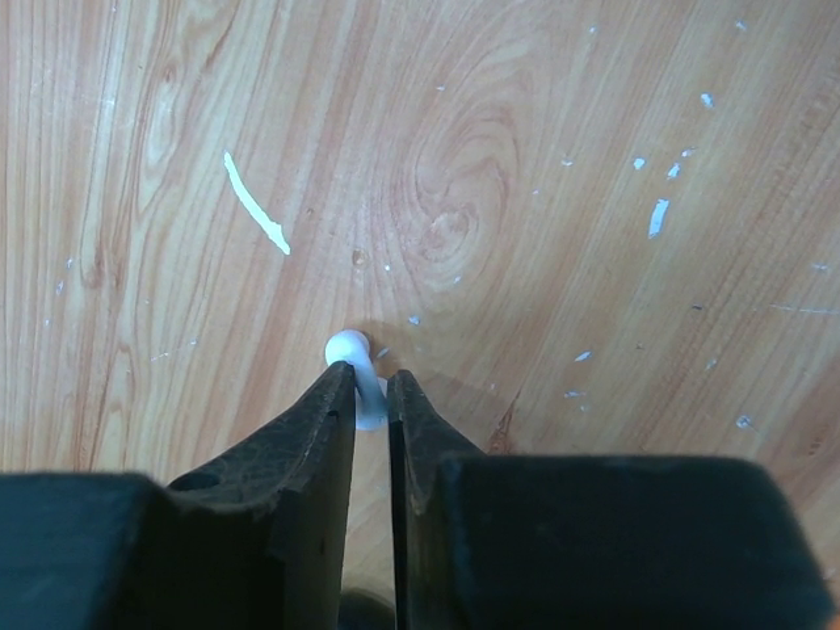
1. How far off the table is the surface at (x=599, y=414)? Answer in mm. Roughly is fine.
~0 mm
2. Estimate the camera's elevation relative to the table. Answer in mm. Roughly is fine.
~144 mm
